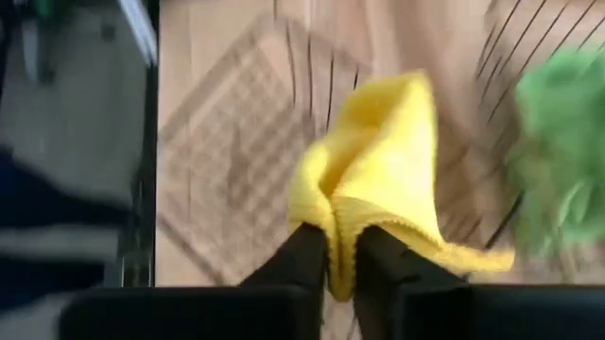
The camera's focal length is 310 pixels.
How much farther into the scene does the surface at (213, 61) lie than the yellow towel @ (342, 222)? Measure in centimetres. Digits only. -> 35.9
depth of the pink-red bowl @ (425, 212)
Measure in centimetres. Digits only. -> pink-red bowl not visible
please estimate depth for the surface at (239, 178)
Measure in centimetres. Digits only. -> 41.0
